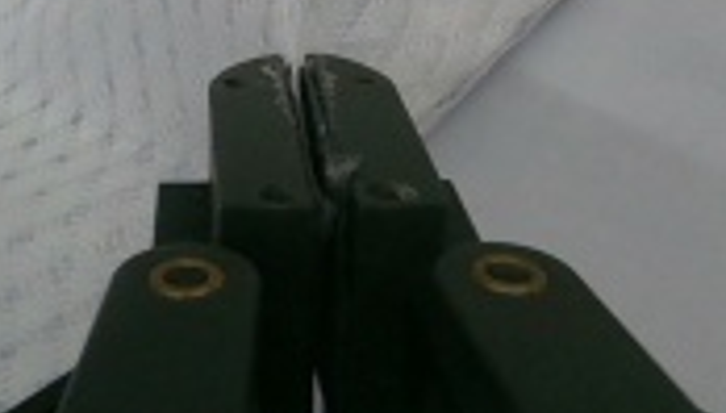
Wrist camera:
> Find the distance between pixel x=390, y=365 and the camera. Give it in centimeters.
About 8 cm
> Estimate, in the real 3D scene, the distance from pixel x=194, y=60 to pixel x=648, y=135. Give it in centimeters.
About 7 cm
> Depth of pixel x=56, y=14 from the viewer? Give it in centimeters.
About 15 cm
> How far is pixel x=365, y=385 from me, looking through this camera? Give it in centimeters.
About 8 cm
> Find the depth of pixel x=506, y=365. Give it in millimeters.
About 65 mm
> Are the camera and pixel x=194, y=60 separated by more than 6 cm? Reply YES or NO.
YES
